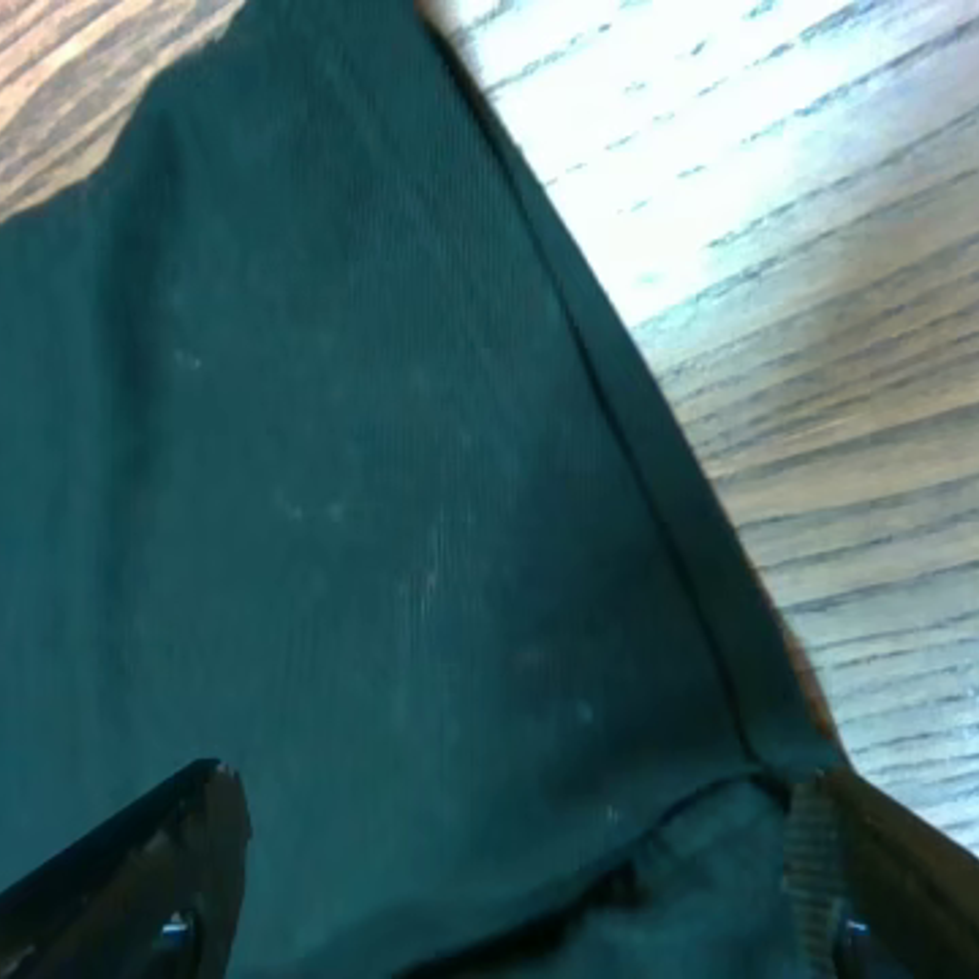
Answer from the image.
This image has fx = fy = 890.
**If the end effector travels 0.06 m straight along where it's pointed, does it stop short of the dark fabric at <240, 499>?**
Yes

**How far to the side of the end effector does the dark fabric at <240, 499> lie (meters)?**
It comes to 0.060 m left.

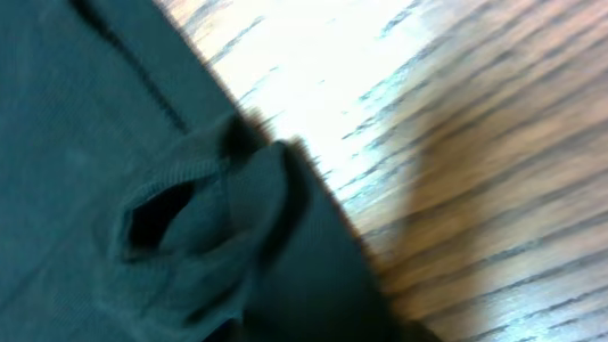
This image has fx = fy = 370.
**How far to the side of the end effector does the dark fabric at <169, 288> lie (meters)?**
It comes to 0.041 m left.

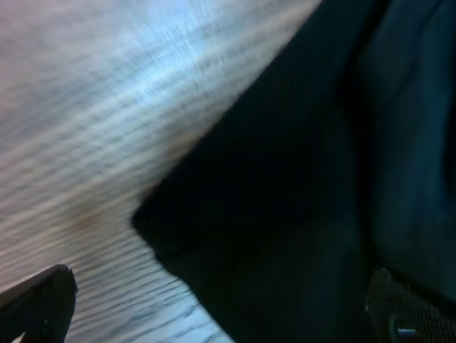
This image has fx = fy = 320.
**How far to the side of the end effector does the dark fabric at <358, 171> lie (meters)?**
It comes to 0.053 m right.

